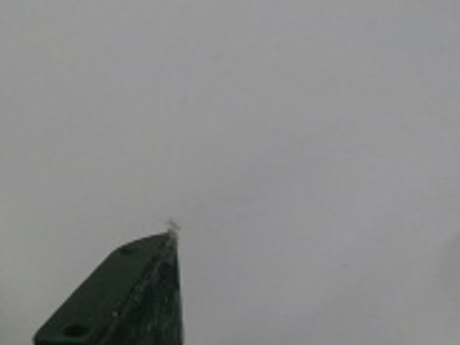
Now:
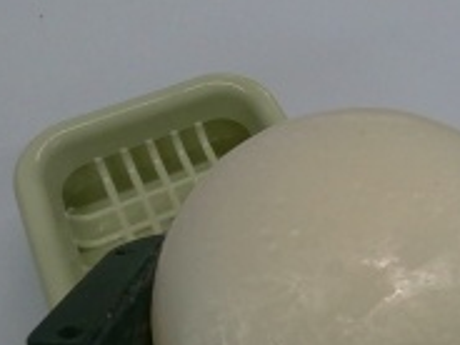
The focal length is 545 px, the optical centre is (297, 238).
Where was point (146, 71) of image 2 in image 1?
out of view
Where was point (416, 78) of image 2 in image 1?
[67, 120]
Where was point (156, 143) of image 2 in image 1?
out of view
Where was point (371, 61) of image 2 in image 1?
[26, 112]
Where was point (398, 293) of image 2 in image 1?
out of view
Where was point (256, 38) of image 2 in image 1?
out of view
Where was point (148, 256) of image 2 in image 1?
on the gripper
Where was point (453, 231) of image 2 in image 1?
out of view
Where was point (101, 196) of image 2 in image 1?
out of view
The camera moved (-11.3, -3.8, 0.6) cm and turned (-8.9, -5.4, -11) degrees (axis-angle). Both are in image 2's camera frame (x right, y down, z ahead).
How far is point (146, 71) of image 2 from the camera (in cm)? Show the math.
In image 1: out of view, so can't triangulate
Estimated depth ≈ 22.1 cm
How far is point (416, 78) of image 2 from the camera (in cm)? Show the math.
In image 1: (67, 120)
Lens distortion: small
With the camera's turn undone = (67, 120) rotated by (8.9, 5.4, 11) degrees = (150, -5)
Disparity in x = 150 - 416 = -266 px
Pixels from centre = 150 - 297 = -147 px
Depth = (focal length × move right - pixels from centre × move ahead) / disparity = (545 × (-11.3) - (-147) × 0.6) / (-266) = (-6158.5 - (-88.2)) / (-266) = -6070.3 / (-266) = 22.8 cm
